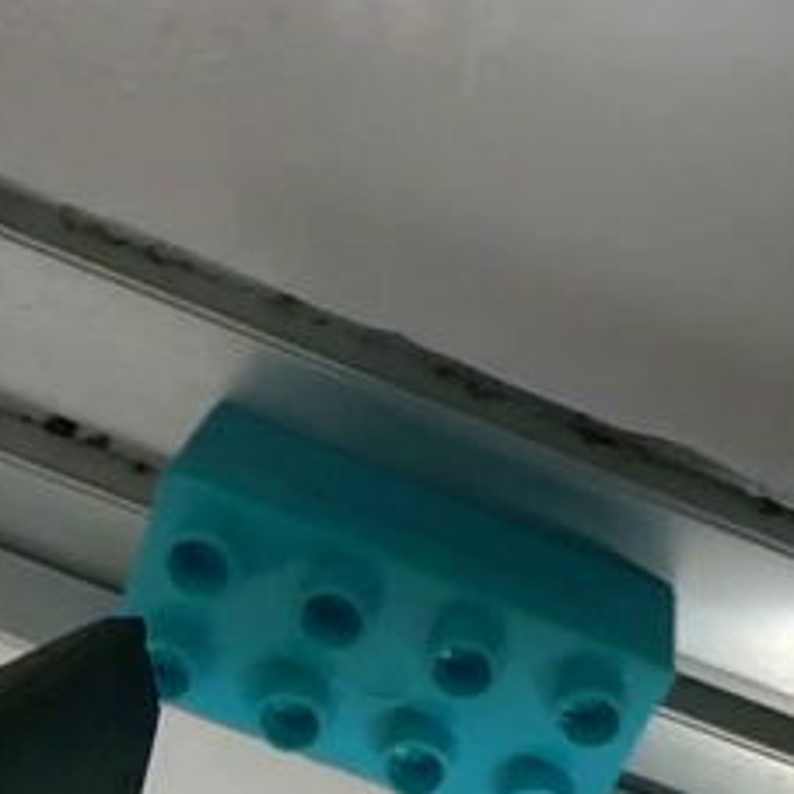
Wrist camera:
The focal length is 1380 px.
The rounded teal plastic brick seen at (466,655) is roughly 35 millimeters across.
A ruler laid along the rounded teal plastic brick seen at (466,655) would read about 61 millimeters.
From the viewpoint of this photo, the rounded teal plastic brick seen at (466,655) is 160 millimeters away.
